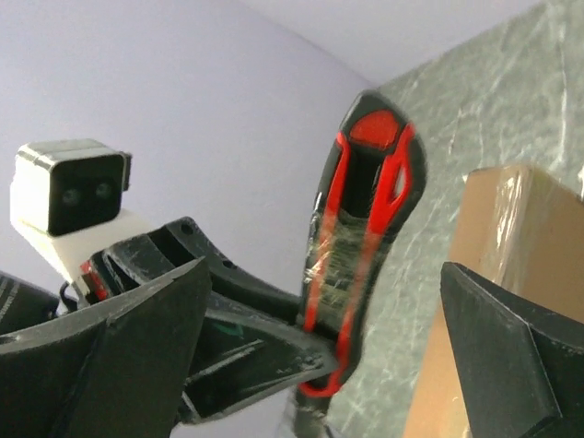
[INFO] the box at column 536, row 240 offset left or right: 14.8 cm to the right
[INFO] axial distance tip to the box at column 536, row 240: 9.5 cm
